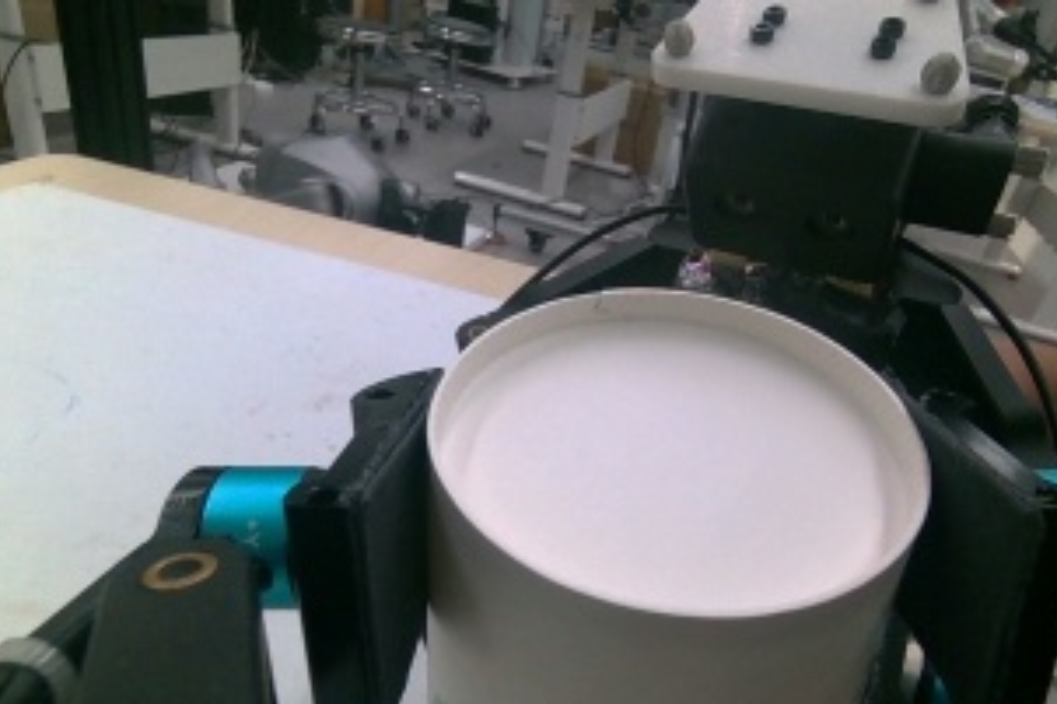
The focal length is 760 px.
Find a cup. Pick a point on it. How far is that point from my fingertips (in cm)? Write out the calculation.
Where the fingertips would meet: pixel (649, 469), depth ≈ 11.4 cm
Cup: pixel (680, 464), depth ≈ 8.5 cm
Forward = object depth - fingertip depth = 8.5 - 11.4 = -2.9 cm
Right of the fingertips ≈ 0.1 cm
Down from the fingertips ≈ -0.2 cm
Total distance = √(forward² + right² + down²) = √((-2.9)² + 0.1² + (-0.2)²) = 2.9 cm
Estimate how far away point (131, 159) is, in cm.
121.0
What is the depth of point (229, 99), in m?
2.496
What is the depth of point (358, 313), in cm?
44.2
